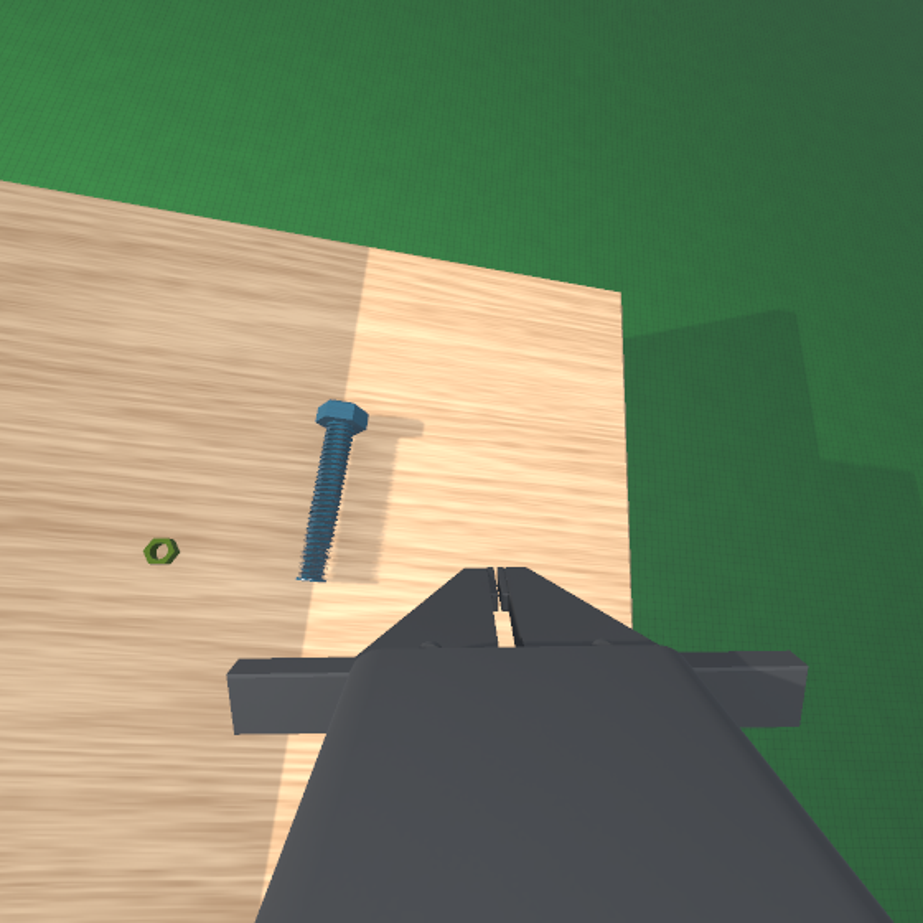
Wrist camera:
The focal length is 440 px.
(1) how do i move the hand so it points straight at the surface at 564,437, left/right and up/down
Solution: The in-plane displacement between the gripper axis and the surface at 564,437 amounts to 56 mm right and 26 mm up.
(2) Give the straight-line distance between the nut and the tool tip.
Solution: The gap from the gripper tips to the nut is around 187 mm.
(3) From the fingertips, how would one move along the gripper's axes to arrive at the bolt?
Solution: The three-part move needed to put the fingertips on the bolt is 81 mm left, 9 mm up and 93 mm forward.
(4) Which way, and how far, should the hand shift sideways to be centered on the surface at 276,429?
Solution: Lining my fingers up with the surface at 276,429 takes a sideways move of 119 mm left.
